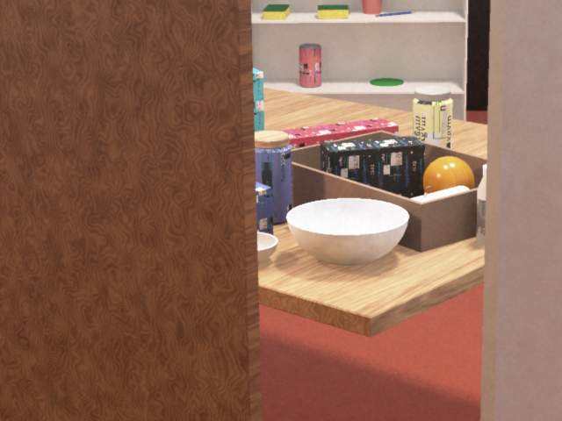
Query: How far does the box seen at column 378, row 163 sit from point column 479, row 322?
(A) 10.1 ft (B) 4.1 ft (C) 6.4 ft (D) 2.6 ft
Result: (B)
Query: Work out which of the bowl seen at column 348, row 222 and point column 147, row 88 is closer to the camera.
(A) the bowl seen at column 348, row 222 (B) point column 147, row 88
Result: (B)
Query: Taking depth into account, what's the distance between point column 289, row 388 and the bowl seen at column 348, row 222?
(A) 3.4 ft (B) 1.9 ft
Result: (A)
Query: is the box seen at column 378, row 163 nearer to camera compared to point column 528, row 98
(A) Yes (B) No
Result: (B)
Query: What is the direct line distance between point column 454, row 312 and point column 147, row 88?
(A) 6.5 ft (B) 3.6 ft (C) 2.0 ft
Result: (A)
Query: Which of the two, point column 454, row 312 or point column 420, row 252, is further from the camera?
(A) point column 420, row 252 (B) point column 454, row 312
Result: (B)
